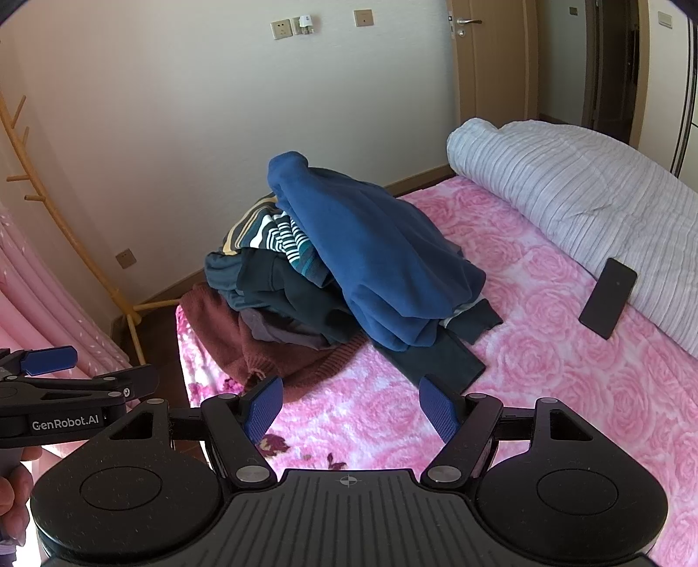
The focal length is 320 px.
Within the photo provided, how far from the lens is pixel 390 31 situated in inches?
41.07

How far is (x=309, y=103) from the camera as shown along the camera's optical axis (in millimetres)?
1135

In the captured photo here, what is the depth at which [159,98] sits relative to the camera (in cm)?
83.8

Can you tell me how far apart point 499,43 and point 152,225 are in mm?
1827

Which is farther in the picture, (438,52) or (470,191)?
(438,52)

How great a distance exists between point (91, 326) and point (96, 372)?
0.164m

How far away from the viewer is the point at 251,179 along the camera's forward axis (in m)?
1.224

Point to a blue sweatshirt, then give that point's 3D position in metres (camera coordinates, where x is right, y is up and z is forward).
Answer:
(375, 261), at (0.026, 0.048, 0.397)

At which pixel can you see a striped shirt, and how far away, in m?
[279, 235], 0.467 m

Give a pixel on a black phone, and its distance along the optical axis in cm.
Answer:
(608,303), 45.0 cm

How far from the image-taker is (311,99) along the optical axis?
1128 millimetres

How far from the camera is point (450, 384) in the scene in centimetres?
44.7

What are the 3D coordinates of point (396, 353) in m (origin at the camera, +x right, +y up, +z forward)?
(0.065, -0.081, 0.496)

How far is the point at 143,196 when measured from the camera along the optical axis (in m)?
1.027

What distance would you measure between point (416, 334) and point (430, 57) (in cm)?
141.6

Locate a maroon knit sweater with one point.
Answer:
(261,353)

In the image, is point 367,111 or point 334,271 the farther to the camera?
point 367,111

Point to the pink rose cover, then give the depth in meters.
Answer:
(545, 357), 0.446 meters

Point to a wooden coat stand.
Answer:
(109,288)

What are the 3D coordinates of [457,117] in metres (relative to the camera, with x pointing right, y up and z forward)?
(0.518, 0.918, 1.393)

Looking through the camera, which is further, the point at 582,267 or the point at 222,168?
the point at 222,168

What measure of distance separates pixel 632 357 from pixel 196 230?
1456 mm

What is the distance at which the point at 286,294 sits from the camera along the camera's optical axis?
47.7cm
